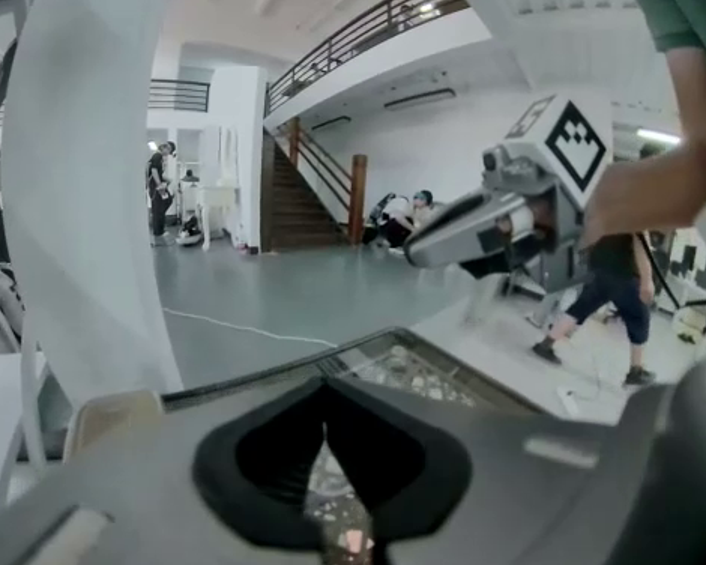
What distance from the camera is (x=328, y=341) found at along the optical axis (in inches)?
43.25

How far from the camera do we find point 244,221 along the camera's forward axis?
7.794 feet

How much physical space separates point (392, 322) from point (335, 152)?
4.961 metres

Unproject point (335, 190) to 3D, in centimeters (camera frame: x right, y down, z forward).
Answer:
(-28.4, -170.0, 395.7)

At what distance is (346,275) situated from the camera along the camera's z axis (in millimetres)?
2137

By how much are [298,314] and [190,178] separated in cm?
535.0

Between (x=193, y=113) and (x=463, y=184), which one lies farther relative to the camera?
(x=193, y=113)

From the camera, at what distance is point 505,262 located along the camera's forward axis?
21.4 cm

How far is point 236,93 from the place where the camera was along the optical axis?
2198mm

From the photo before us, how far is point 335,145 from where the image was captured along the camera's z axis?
4.888m

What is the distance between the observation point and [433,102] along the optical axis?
3187mm

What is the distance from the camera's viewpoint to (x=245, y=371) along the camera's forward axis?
2.646 feet

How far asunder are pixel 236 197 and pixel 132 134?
8.587ft

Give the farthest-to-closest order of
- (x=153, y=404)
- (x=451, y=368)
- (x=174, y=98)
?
(x=174, y=98) → (x=451, y=368) → (x=153, y=404)

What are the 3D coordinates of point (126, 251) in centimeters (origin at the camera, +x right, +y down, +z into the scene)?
(-34.3, -4.3, 24.1)

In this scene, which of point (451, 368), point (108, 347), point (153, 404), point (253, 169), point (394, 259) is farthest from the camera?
point (394, 259)

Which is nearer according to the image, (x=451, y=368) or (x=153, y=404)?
(x=153, y=404)

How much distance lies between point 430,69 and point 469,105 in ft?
2.675

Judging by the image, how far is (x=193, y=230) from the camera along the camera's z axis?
2.647 m

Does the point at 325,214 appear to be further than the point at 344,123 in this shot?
No

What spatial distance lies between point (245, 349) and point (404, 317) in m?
0.975

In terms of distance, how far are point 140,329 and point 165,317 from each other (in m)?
0.994

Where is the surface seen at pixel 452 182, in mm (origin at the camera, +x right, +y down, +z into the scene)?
(1634, -1556, 3367)
